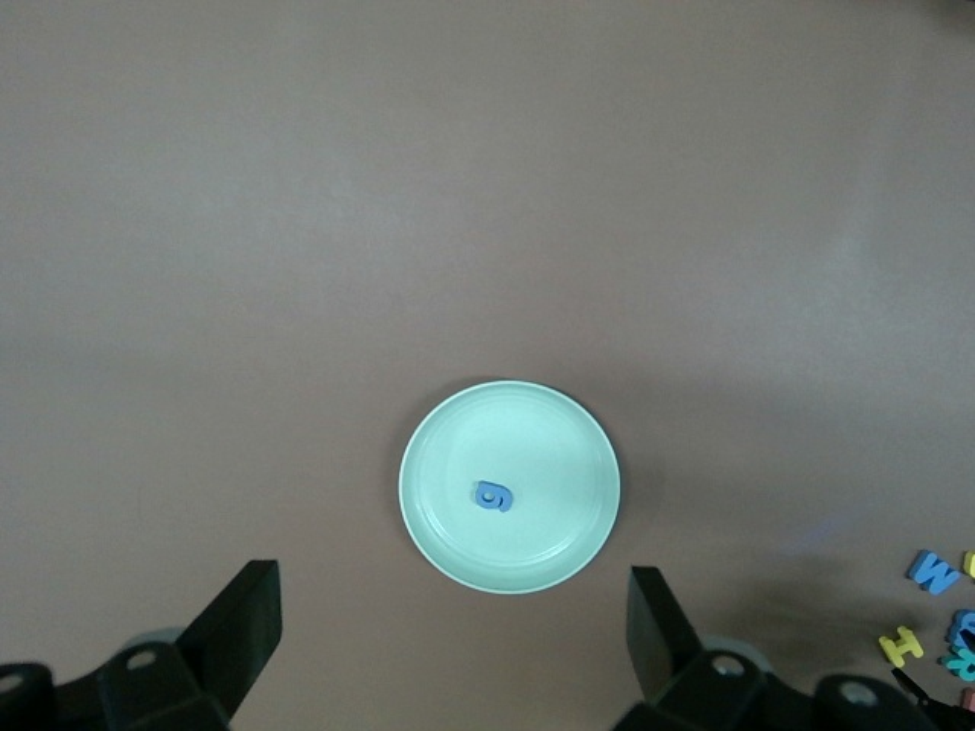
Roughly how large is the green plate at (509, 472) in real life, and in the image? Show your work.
Physical span ~ 19.9 cm
Edges: (399, 487), (619, 487)
Span in pixels = 619 - 399 = 220 px
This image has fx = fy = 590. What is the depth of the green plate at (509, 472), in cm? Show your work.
Distance = focal length * physical span / span in pixels = 590 * 19.9 / 220 = 53.4 cm
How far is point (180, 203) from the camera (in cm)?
52.9
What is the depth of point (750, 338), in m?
0.541
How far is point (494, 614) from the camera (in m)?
0.576
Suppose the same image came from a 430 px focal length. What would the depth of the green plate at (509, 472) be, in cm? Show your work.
Distance = focal length * physical span / span in pixels = 430 * 19.9 / 220 = 38.9 cm
